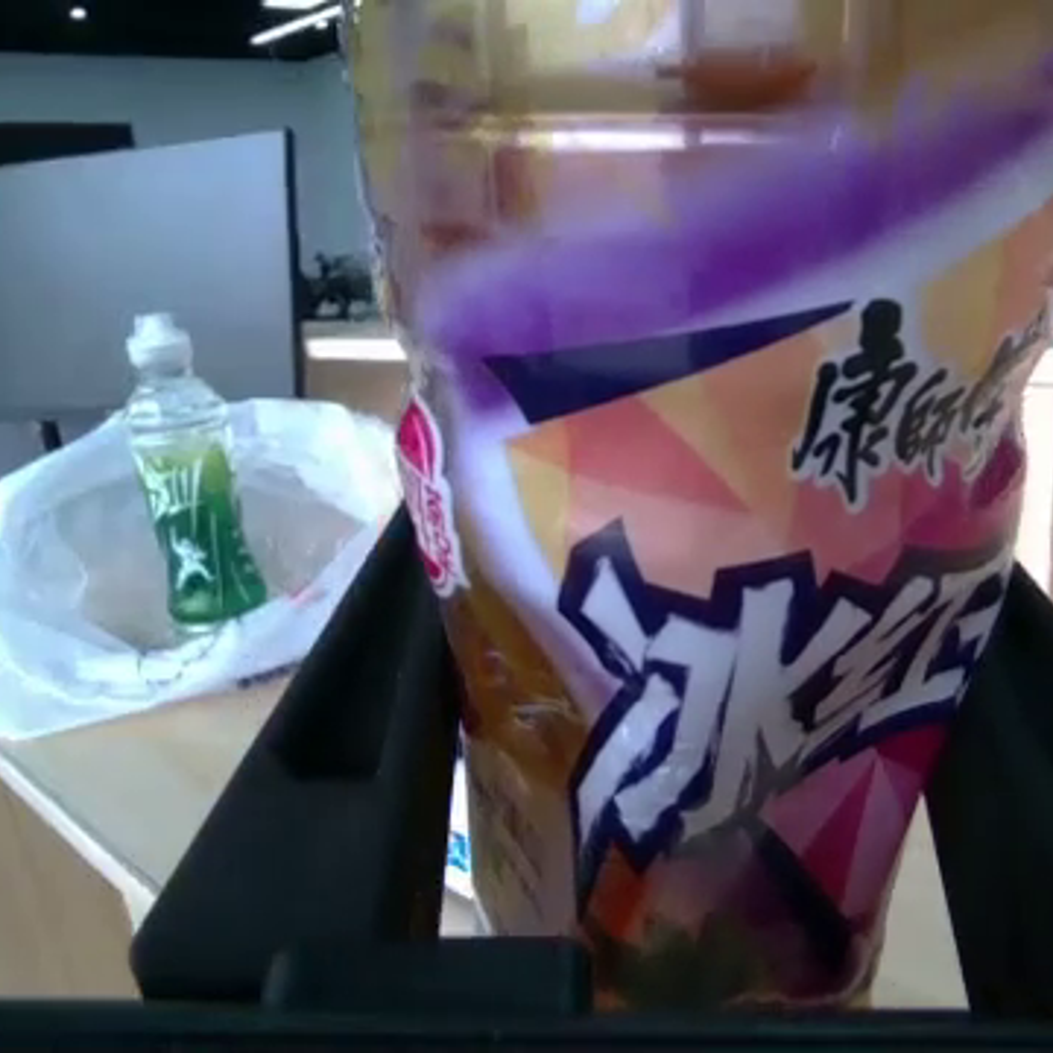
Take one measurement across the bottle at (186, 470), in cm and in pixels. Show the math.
Real size: about 6.0 cm
Endpoints: (142, 480), (227, 461)
Size in pixels = sqrt((227 - 142)^2 + (480 - 461)^2) = 87 px
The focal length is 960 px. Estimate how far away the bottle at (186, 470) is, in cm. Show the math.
Distance from the camera = focal length * real size / size in pixels = 960 * 6.0 / 87 = 66.2 cm
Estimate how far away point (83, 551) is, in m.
0.77
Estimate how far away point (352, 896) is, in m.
0.07
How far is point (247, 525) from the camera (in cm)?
74.5
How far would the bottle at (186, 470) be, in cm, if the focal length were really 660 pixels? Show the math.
Distance from the camera = focal length * real size / size in pixels = 660 * 6.0 / 87 = 45.5 cm
